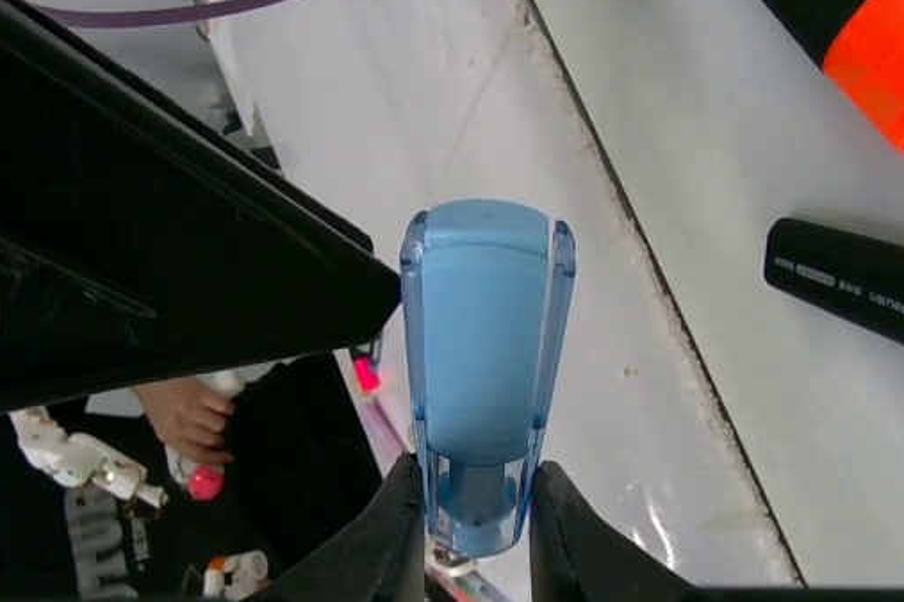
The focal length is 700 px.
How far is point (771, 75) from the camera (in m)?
0.215
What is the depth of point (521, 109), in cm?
33.5
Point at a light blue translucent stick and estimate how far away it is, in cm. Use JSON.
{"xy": [485, 355], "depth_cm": 11.8}
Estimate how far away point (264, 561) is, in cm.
93.3
